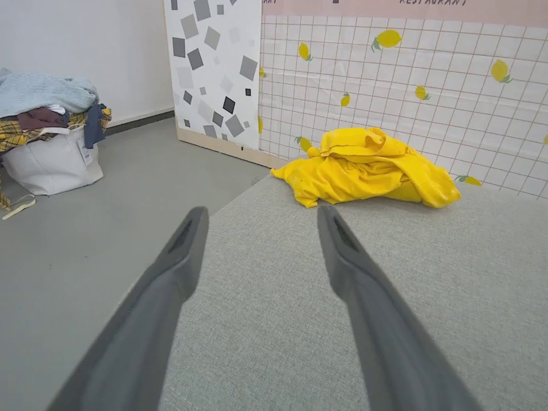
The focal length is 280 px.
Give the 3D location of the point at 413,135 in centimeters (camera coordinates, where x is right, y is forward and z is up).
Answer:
(45.7, 94.4, 23.2)

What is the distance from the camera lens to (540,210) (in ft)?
1.366

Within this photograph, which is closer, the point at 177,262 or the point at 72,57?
the point at 177,262

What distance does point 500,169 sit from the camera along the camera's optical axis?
86.8 centimetres

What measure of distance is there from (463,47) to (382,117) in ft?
0.931

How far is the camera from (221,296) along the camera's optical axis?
0.905 ft

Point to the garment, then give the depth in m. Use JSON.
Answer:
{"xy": [365, 168], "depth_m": 0.385}

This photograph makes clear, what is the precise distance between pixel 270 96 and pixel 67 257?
3.019 ft

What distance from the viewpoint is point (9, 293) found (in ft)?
2.163

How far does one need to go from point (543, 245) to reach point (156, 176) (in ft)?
4.050

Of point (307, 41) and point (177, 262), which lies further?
point (307, 41)

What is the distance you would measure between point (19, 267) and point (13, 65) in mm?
926

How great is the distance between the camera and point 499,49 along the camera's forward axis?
0.742 meters

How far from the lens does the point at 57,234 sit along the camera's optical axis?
860mm

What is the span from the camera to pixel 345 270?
0.082m

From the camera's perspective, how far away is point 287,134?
1170 mm

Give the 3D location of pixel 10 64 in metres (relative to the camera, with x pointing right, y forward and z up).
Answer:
(-1.120, 1.036, 0.602)

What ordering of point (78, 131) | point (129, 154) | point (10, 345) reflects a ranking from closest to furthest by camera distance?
point (10, 345) → point (78, 131) → point (129, 154)
